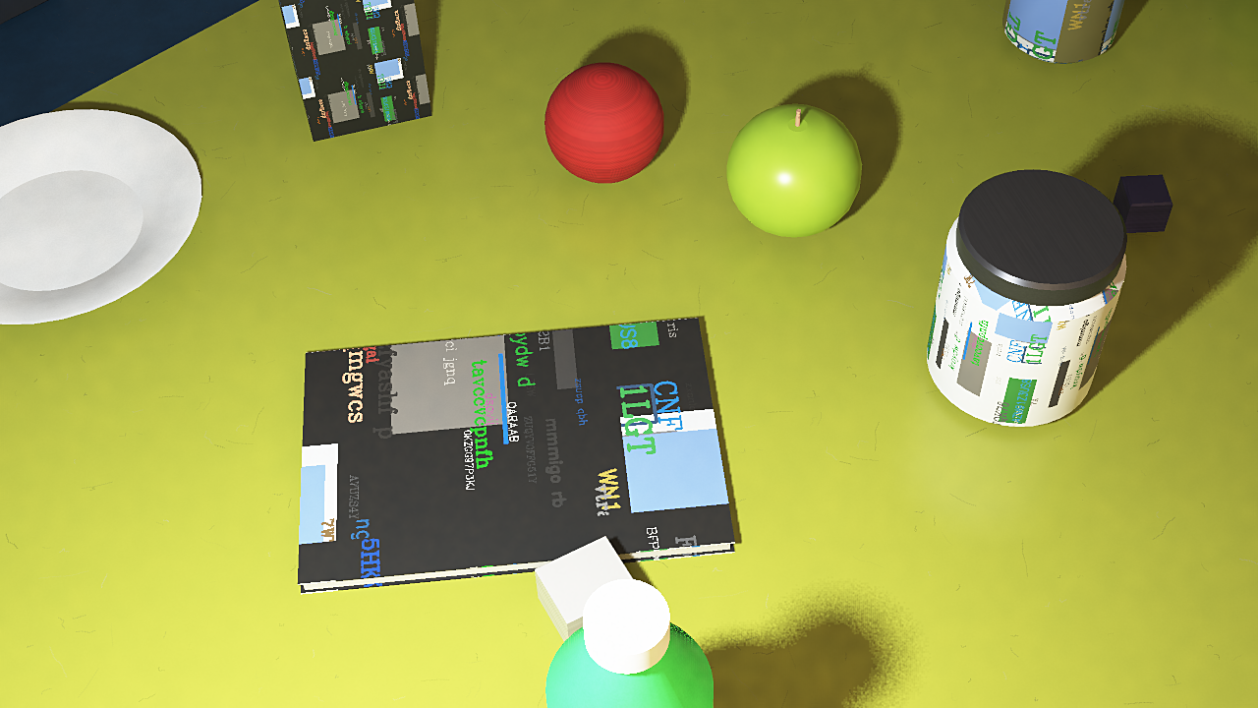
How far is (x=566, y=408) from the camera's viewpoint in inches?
32.33

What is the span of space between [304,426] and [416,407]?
5.6 cm

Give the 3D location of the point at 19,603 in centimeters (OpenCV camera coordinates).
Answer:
(-28.5, 11.6, 76.8)

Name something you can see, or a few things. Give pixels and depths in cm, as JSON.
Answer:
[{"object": "book", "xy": [507, 454], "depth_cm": 80.4}, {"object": "block", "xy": [1143, 203], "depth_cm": 88.2}]

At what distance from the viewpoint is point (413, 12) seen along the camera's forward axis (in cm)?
91.1

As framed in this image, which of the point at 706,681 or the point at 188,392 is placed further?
the point at 188,392

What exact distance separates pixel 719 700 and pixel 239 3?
179.2 centimetres

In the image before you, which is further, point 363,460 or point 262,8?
point 262,8

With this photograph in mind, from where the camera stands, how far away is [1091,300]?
0.752 meters

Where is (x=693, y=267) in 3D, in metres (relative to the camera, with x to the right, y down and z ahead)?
(0.035, -0.047, 0.891)

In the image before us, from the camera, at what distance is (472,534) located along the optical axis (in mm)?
775

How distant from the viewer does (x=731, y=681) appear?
0.734 meters

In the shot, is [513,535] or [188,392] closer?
[513,535]

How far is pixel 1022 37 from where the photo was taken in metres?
0.982

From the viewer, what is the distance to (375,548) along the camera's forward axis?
30.38 inches

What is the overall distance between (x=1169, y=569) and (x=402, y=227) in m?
0.441

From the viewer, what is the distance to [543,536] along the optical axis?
0.774 metres

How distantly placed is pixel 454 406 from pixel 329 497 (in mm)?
78
